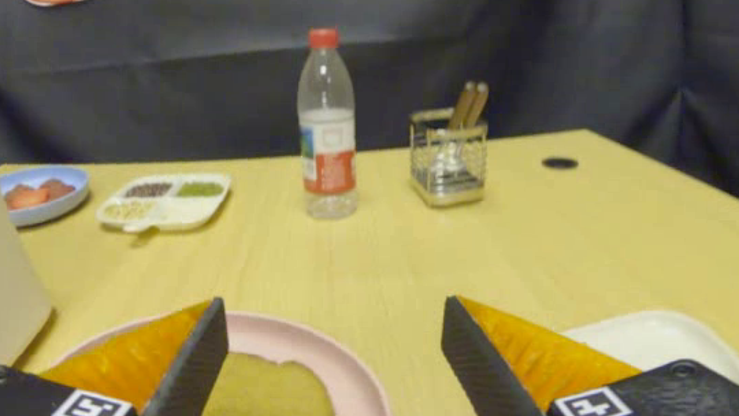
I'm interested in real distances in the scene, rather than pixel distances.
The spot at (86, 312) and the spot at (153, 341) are 29.0 centimetres apart.
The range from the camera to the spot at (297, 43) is 78.1 centimetres.
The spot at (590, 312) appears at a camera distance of 31.2 centimetres.
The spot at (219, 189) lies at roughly 57.8 centimetres from the camera.
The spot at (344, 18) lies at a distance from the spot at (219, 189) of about 46.5 centimetres.
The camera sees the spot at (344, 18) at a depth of 77.4 centimetres.
